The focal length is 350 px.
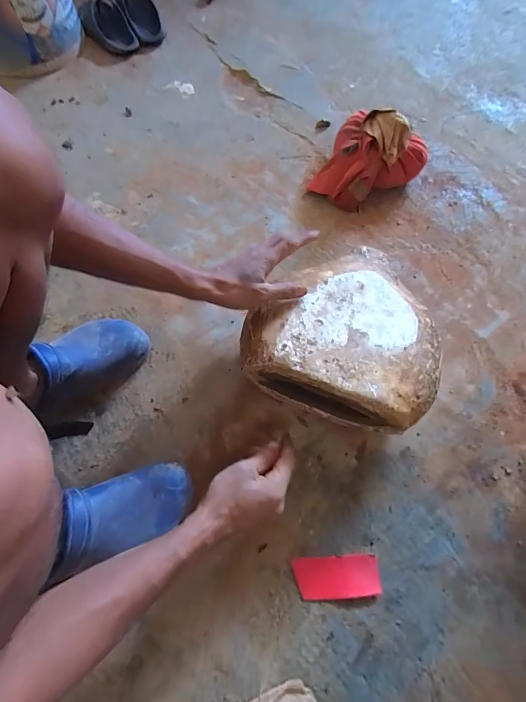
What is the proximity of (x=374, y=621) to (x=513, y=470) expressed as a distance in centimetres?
27.8

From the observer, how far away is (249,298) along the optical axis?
17.44 inches

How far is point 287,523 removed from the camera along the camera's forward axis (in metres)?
0.471

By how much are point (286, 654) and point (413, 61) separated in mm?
1195

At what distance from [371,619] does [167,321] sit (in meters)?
0.519

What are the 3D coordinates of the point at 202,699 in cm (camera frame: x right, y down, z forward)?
(-7.0, 40.1, 39.8)

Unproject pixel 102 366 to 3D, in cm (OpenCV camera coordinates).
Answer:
(-24.6, 2.3, 52.9)

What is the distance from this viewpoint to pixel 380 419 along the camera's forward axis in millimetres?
437

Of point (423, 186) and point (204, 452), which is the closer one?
point (204, 452)

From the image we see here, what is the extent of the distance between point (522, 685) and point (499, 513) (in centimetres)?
17.9

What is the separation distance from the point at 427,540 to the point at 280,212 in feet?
1.958

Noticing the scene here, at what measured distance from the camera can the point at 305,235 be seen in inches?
18.46

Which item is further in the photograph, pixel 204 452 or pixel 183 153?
pixel 183 153

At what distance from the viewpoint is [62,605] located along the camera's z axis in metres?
0.307

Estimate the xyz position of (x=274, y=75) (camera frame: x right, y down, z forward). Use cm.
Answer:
(2.8, -69.2, 86.9)

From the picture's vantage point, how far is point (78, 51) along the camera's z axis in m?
0.876

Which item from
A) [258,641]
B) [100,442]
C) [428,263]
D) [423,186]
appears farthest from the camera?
[423,186]

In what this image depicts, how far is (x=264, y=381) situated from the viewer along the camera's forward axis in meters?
0.492

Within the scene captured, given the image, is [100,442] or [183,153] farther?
[183,153]

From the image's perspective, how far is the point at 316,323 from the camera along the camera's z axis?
44.9cm

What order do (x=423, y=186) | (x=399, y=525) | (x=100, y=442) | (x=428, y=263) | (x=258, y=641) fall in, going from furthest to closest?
(x=423, y=186) > (x=428, y=263) > (x=100, y=442) > (x=399, y=525) > (x=258, y=641)

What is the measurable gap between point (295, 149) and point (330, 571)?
78.6 centimetres

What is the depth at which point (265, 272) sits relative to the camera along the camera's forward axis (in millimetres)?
454
